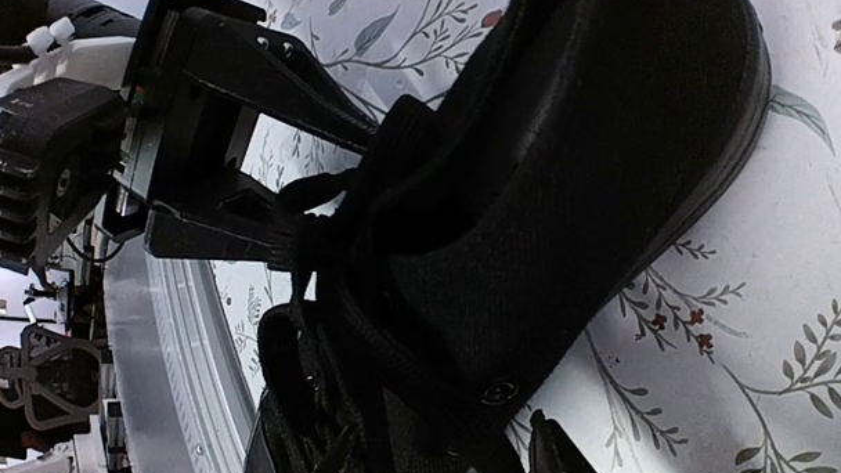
The side offset from the fingertips to the shoe at (x=500, y=212) works out to 7 mm to the right.
In the end effector frame, the vertical misalignment between the approach axis and the shoe at (x=500, y=212) is 54 mm up.
